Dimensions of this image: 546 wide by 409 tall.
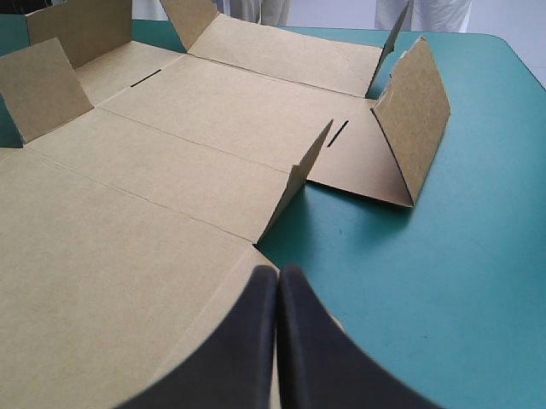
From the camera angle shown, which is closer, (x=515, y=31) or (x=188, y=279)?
(x=188, y=279)

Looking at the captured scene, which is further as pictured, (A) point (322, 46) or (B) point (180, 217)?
(A) point (322, 46)

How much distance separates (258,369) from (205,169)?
0.362m

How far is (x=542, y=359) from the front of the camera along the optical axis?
282mm

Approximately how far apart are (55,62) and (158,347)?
0.337 metres

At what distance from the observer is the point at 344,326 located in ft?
0.970

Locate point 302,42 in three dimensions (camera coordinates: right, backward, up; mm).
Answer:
(48, -660, 223)

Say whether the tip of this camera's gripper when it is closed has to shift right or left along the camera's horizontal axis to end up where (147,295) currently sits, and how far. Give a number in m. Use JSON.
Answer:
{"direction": "left", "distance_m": 0.093}

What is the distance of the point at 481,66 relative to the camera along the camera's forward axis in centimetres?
61.1

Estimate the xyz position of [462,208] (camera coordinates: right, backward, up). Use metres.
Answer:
(0.174, -0.387, -0.022)

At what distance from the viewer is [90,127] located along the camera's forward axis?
472 millimetres

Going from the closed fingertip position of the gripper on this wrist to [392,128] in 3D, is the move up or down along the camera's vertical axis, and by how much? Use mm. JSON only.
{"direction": "up", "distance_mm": 82}

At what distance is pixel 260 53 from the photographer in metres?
0.626

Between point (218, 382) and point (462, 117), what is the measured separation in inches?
20.15

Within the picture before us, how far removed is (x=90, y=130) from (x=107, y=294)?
0.739 ft

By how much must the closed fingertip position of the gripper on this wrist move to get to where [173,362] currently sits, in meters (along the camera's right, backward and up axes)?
(-0.065, -0.151, -0.083)

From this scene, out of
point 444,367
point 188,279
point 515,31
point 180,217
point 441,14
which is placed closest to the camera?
point 444,367

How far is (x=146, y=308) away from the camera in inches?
11.90

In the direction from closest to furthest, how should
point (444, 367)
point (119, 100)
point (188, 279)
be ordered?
point (444, 367)
point (188, 279)
point (119, 100)

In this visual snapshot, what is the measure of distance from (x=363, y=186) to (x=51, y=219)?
0.282 m

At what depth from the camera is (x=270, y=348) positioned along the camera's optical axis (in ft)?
0.267

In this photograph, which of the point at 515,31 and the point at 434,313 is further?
the point at 515,31

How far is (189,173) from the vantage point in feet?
1.368

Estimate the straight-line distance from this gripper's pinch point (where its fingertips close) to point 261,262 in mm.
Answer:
216

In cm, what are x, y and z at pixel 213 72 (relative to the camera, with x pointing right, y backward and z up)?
(-8.0, -57.8, 15.3)

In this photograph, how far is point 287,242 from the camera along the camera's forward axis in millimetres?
352

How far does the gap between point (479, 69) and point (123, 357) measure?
1.903ft
